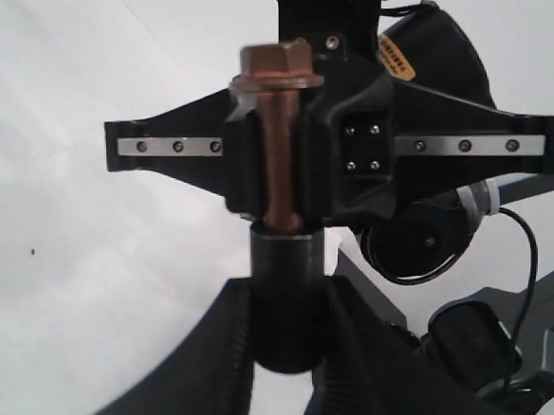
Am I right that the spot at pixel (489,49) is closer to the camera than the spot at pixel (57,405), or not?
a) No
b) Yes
a
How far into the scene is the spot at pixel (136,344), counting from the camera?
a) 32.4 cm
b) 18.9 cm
a
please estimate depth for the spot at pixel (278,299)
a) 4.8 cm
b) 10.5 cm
b
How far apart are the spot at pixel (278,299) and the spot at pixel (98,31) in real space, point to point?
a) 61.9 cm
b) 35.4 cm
a
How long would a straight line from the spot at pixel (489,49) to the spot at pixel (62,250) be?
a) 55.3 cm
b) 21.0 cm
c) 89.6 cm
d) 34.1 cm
a
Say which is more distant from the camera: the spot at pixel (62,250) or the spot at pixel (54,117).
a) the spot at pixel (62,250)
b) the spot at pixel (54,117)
b
